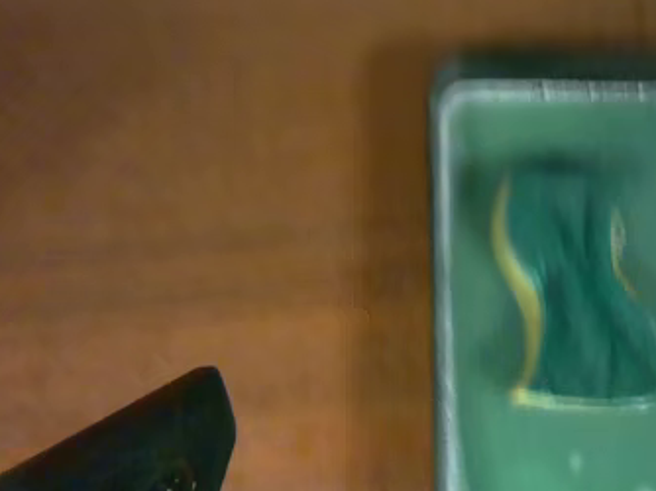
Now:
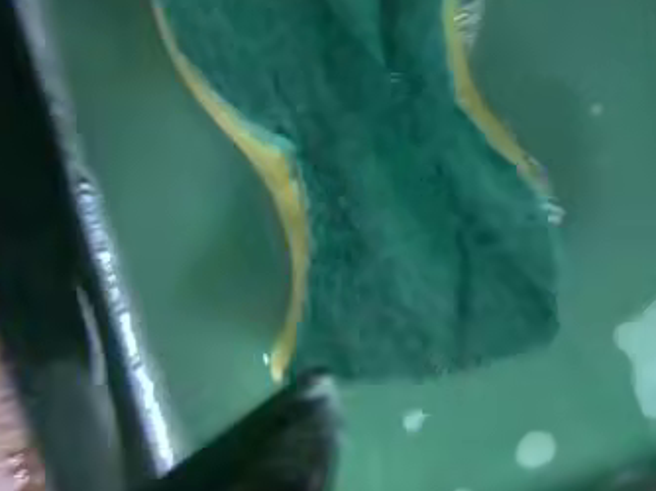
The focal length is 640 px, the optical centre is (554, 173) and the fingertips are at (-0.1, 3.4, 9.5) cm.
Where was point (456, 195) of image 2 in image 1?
[615, 316]
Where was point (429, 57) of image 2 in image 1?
[602, 252]
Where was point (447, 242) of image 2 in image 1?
[609, 338]
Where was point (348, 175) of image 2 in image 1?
[566, 294]
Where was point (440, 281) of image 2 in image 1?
[604, 357]
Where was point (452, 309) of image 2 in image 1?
[607, 366]
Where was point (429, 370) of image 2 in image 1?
[594, 391]
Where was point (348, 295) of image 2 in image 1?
[559, 352]
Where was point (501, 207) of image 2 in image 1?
[636, 325]
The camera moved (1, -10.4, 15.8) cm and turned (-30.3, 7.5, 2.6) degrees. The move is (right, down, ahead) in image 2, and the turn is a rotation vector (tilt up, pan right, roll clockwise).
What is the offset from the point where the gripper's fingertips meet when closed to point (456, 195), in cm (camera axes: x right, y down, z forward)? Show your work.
In image 1: (615, 316)
Lens distortion: small
Without the rotation = (615, 316) rotated by (30.3, -7.5, -2.6) degrees = (528, -33)
Parallax in y = -33 − 195 = -228 px
Pixels from centre = -33 − 173 = -206 px
Depth = (focal length × move down − pixels from centre × move ahead) / parallax = (640 × (-10.4) − (-206) × 15.8) / (-228) = (-6656 − (-3254.8)) / (-228) = -3401.2 / (-228) = 14.9 cm
Right of the camera = (x − centre x) × depth / focal length = (456 − 554) × 14.9 / 640 = -2.3 cm
Down from the camera = (y − centre y) × depth / focal length = (195 − 173) × 14.9 / 640 = 0.5 cm
Offset = (right, down, depth) − fingertips = (-2.3, 0.5, 14.9) − (-0.1, 3.4, 9.5) = (-2.2, -2.9, 5.4) cm
Between the fingers? no
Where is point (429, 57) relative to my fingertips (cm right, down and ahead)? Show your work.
In image 1: (602, 252)
Lens distortion: small
Without the rotation = (602, 252) rotated by (30.3, -7.5, -2.6) degrees = (512, -103)
Parallax in y = -103 − 57 = -160 px
Pixels from centre = -103 − 173 = -276 px
Depth = (focal length × move down − pixels from centre × move ahead) / parallax = (640 × (-10.4) − (-276) × 15.8) / (-160) = (-6656 − (-4360.8)) / (-160) = -2295.2 / (-160) = 14.3 cm
Right of the camera = (x − centre x) × depth / focal length = (429 − 554) × 14.3 / 640 = -2.8 cm
Down from the camera = (y − centre y) × depth / focal length = (57 − 173) × 14.3 / 640 = -2.6 cm
Offset = (right, down, depth) − fingertips = (-2.8, -2.6, 14.3) − (-0.1, 3.4, 9.5) = (-2.7, -6.0, 4.8) cm
Between the fingers? no
